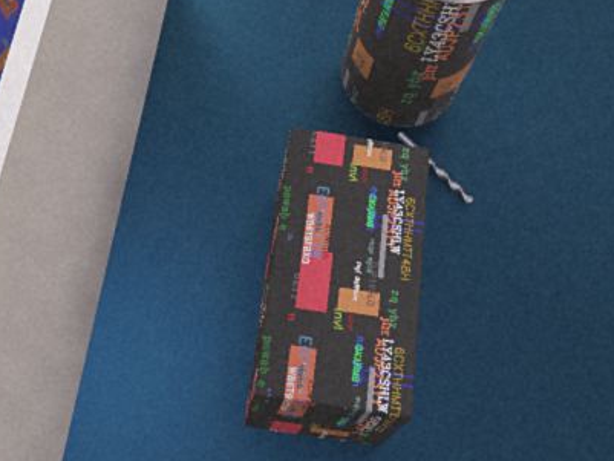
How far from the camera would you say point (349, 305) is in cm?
40.0

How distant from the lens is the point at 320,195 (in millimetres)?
418

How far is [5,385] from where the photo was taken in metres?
0.29

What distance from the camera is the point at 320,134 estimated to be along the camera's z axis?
0.43m

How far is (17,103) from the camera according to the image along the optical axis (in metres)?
0.25

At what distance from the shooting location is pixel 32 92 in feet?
0.87
